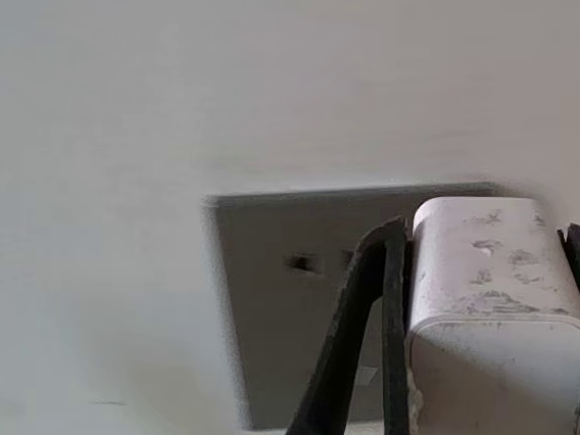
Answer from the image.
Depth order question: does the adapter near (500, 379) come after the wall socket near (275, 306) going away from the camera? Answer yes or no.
no
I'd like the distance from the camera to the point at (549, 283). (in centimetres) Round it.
~9 centimetres
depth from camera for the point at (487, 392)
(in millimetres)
~90 millimetres
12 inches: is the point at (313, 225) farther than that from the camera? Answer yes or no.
no
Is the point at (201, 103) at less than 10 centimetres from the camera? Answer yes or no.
no
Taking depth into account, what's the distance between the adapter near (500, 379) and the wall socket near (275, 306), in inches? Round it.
~5 inches
